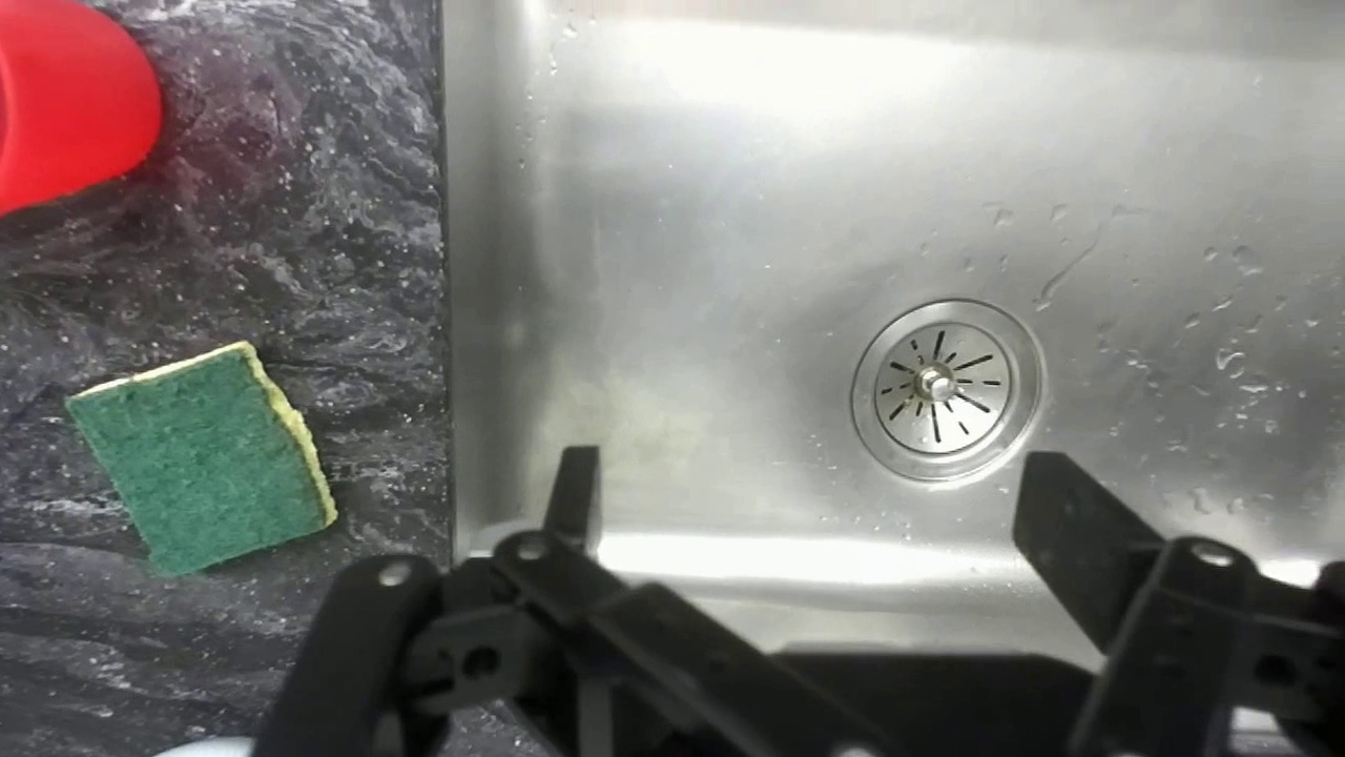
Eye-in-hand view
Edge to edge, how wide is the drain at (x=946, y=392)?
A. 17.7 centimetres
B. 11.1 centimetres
B
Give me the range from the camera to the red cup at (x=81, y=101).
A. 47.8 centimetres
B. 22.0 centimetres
B
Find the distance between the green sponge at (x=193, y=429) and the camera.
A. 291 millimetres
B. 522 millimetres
A
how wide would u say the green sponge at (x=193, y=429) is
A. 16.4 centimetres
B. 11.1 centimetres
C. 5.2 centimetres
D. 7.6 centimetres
D
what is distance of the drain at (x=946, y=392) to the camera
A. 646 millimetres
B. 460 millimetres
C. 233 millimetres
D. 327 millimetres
B
